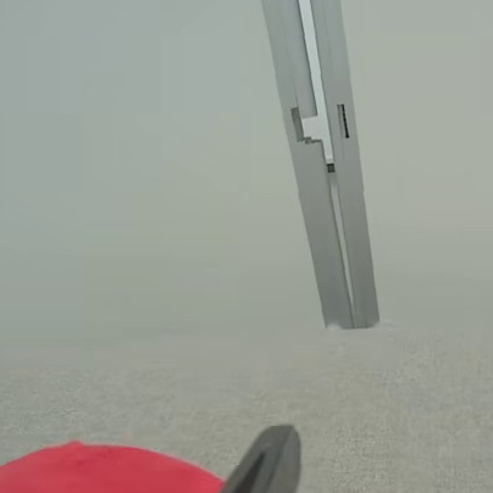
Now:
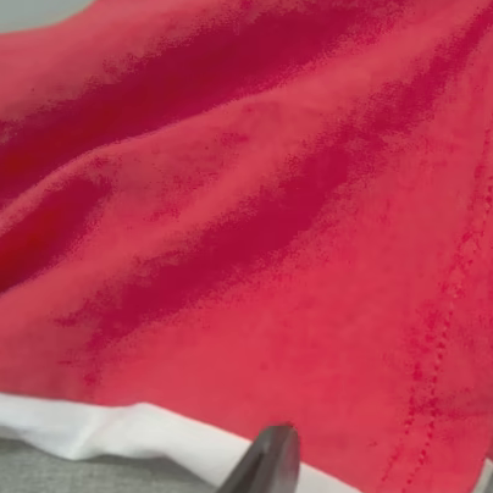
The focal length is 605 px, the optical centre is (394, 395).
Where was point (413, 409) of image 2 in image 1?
out of view
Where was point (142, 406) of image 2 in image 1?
out of view
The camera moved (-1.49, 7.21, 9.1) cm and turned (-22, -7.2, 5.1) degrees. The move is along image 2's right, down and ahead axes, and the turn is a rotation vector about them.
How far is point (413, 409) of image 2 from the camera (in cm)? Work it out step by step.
Match in image 1: out of view, so can't triangulate
Depth by eye ≈ 11.8 cm
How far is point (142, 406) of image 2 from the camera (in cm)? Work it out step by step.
Match in image 1: out of view, so can't triangulate
Depth by eye ≈ 13.6 cm
